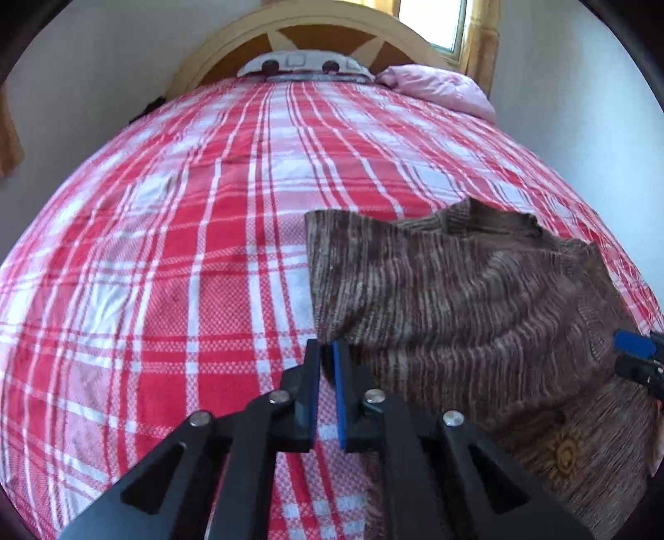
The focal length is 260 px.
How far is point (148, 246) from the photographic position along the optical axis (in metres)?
0.177

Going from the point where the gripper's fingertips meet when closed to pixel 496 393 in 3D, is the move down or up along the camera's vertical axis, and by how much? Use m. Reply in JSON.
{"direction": "down", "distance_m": 0.027}

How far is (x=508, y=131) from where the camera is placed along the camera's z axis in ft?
4.561

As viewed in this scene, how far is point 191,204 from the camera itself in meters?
0.211

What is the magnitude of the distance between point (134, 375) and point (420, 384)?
15.9 cm

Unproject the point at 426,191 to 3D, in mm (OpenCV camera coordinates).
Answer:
(110, -99, 245)

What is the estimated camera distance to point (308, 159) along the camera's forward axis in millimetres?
264

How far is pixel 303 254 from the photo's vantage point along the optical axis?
0.176 m

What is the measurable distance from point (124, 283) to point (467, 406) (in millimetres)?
242

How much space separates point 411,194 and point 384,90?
952 mm

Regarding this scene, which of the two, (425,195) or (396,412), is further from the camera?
(425,195)

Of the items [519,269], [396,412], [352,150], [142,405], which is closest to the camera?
[396,412]

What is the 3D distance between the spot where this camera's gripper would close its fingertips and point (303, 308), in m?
0.031

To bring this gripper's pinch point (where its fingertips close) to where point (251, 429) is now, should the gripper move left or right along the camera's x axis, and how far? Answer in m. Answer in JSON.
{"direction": "left", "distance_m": 0.020}

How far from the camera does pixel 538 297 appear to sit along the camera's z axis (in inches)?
5.87

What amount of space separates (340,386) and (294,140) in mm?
328

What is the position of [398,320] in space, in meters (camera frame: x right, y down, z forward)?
(0.038, 0.019, 0.126)

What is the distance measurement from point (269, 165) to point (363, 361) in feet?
0.759

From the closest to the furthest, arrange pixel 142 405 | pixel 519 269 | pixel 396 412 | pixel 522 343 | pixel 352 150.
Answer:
pixel 396 412
pixel 142 405
pixel 522 343
pixel 519 269
pixel 352 150

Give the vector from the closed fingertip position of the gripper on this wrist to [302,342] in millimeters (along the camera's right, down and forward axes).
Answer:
(-12, -3, 6)

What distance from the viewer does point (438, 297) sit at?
0.468 ft

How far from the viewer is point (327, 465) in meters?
0.096

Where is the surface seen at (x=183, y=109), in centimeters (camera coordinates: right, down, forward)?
(-42.6, -52.7, 54.6)

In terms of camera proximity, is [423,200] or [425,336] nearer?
[425,336]

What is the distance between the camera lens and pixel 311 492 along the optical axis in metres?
0.087

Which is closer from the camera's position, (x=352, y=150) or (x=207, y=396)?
(x=207, y=396)

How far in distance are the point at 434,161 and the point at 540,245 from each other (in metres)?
0.194
